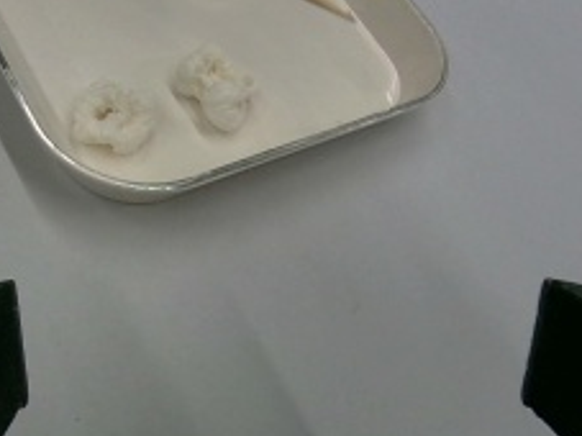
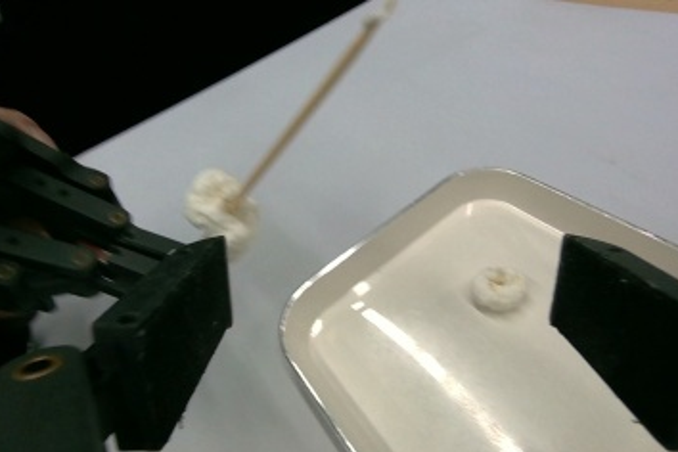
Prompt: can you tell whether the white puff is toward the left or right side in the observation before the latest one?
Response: Left.

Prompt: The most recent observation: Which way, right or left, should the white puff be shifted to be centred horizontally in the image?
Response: Left.

